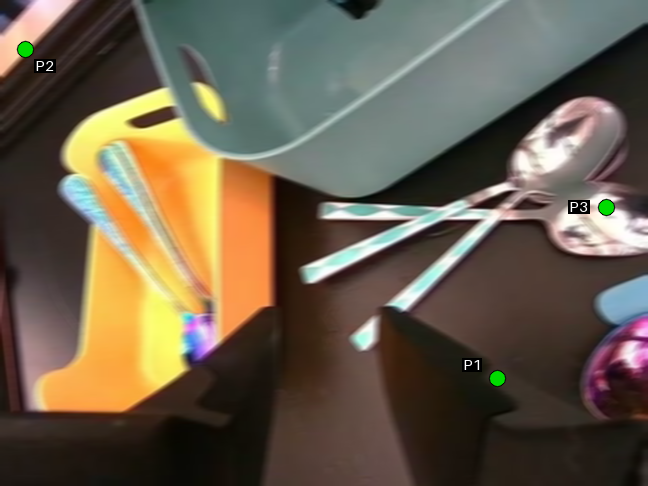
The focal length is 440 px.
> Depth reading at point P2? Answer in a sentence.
It's 0.486 m away.
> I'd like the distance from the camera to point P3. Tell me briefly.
Roughly 0.220 m.
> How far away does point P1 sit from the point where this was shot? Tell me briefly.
About 0.071 m from the camera.
